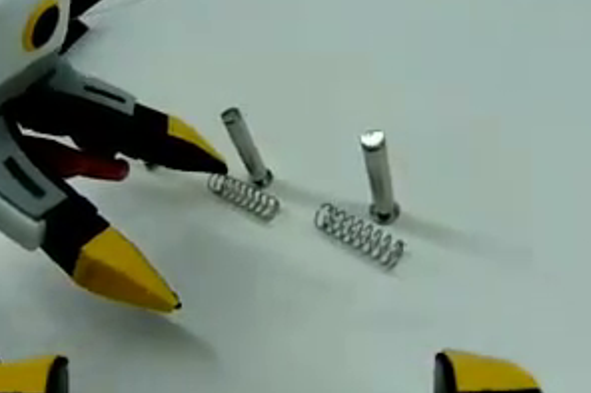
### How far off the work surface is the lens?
The camera is at 19.2 cm.

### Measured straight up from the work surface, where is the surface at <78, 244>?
Its height is 8.6 cm.

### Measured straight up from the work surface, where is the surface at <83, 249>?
Its height is 8.5 cm.

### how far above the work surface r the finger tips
The drop is 6.6 cm.

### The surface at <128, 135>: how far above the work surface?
It's 7.2 cm up.

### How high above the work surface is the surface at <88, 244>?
It's 8.4 cm up.

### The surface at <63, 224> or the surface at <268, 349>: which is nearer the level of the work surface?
It's the surface at <268, 349>.

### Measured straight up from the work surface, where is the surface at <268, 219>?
Its height is 0.0 cm.

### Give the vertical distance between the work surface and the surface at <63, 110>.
It's 10.6 cm up.

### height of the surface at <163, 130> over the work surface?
It's 6.3 cm up.

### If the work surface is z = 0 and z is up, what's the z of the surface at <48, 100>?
Its height is 11.5 cm.

